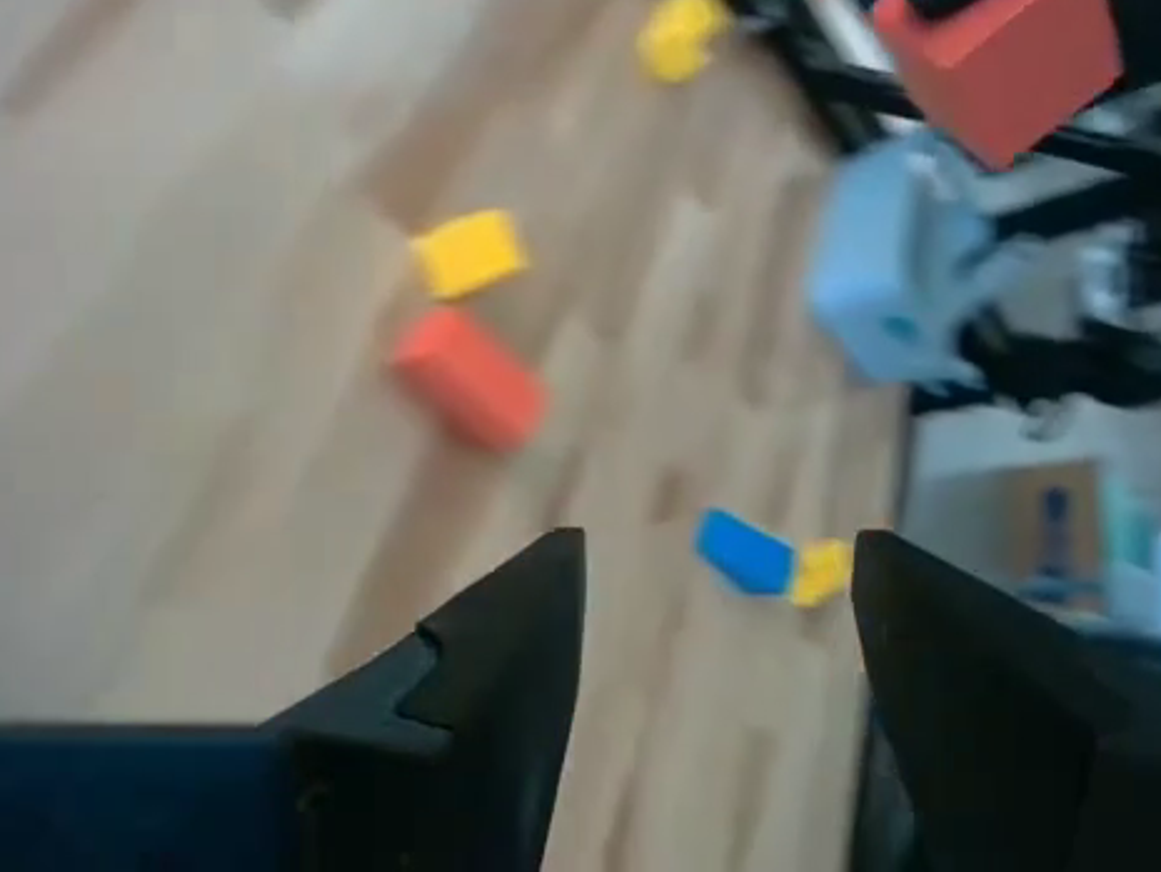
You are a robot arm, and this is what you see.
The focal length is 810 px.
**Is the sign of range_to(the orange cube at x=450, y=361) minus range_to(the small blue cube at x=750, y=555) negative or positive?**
Negative.

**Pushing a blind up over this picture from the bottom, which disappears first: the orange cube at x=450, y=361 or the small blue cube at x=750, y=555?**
The small blue cube.

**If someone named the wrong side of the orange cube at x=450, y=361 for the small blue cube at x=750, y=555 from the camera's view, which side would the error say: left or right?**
Left.

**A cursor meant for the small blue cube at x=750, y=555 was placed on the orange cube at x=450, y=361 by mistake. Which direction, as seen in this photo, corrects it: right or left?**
Right.

